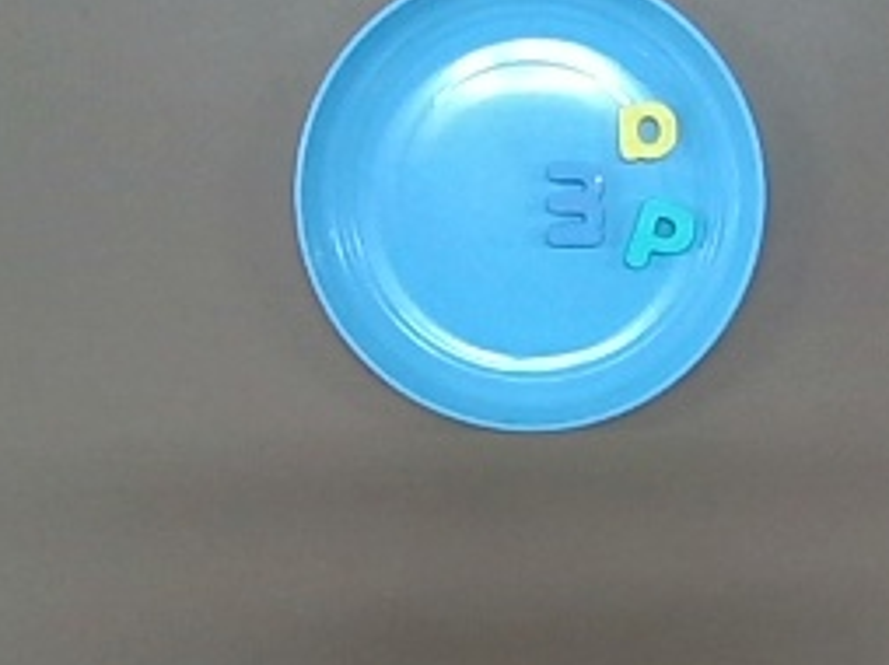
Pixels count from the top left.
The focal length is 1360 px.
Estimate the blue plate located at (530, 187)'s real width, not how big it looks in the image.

About 20 centimeters.

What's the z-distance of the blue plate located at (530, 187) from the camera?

58 centimeters, roughly.

